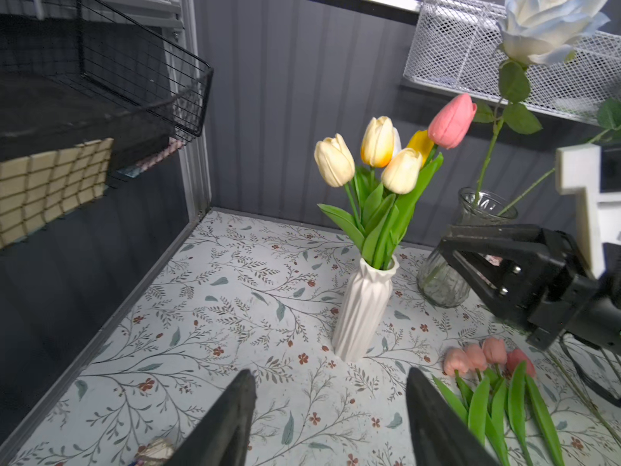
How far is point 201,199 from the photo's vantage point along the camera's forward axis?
686 millimetres

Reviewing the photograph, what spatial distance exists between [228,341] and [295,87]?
464 mm

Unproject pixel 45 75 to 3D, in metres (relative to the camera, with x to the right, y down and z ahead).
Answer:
(-0.298, -0.167, 0.316)

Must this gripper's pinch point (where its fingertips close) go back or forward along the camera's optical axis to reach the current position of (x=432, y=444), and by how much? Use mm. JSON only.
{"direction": "back", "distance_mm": 26}

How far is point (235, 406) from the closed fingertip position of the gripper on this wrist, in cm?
3.4

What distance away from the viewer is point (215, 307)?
45.8 cm

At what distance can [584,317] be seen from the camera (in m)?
0.183

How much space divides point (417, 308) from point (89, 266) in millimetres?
566

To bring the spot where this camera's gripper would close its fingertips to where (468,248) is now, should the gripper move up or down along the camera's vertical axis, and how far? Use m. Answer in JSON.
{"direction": "up", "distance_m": 0.037}

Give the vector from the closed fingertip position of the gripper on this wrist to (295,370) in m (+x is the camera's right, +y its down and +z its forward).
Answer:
(-0.028, 0.141, 0.295)

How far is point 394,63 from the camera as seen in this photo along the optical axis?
49.0 cm

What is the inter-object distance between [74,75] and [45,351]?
341mm

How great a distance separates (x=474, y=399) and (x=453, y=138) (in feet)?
1.159

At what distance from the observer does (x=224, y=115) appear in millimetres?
583

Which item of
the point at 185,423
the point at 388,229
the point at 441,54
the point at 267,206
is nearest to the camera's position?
the point at 388,229

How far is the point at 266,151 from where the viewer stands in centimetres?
61.7

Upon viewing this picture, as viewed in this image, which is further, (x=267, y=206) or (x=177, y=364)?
(x=267, y=206)

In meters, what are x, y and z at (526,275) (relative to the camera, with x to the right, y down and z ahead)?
(0.167, 0.031, 0.190)

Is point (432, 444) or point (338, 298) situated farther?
point (338, 298)

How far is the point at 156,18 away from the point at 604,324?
0.668 m

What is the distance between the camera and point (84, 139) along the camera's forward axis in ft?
0.680

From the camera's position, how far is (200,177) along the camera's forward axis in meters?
0.652

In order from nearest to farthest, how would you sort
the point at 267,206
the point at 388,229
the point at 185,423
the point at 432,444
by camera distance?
the point at 432,444
the point at 388,229
the point at 185,423
the point at 267,206

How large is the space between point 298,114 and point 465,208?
37.7 cm

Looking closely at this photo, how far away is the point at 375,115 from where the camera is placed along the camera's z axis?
54.4 cm

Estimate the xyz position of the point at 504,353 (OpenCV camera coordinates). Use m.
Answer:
(0.327, 0.189, 0.415)

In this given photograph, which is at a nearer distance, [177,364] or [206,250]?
[177,364]
